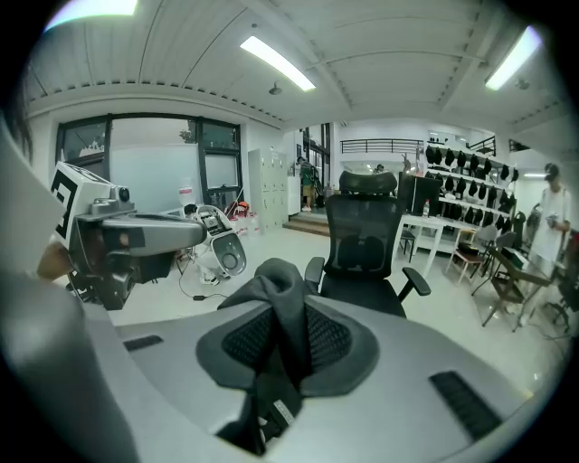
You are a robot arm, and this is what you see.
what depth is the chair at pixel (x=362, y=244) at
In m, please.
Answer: The camera is 0.85 m from the chair at pixel (x=362, y=244).
